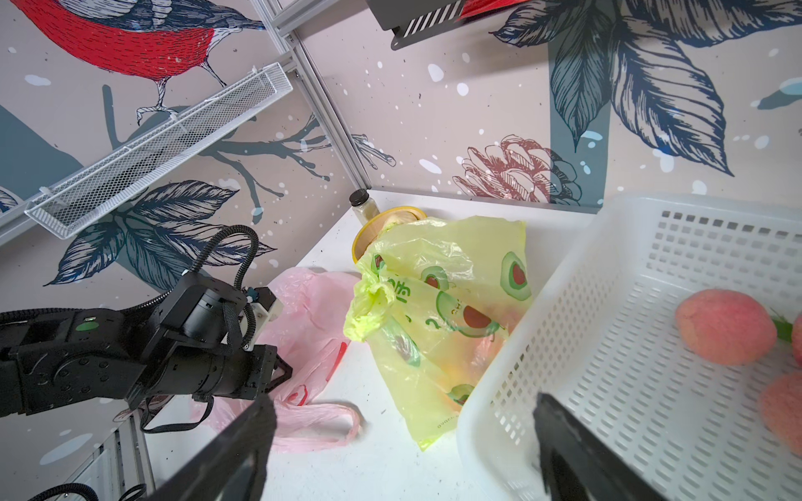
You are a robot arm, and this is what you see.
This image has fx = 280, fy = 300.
does the tool need to go right to center on the peach at (725, 326)
(Y/N)
=> Y
How far do the fingertips need to slide left or right to match up with the basket at (594, 347), in inches?
=> 9.0 in right
How far must the jaws travel forward to reach the level of the basket at (594, 347), in inches?
=> approx. 7.6 in
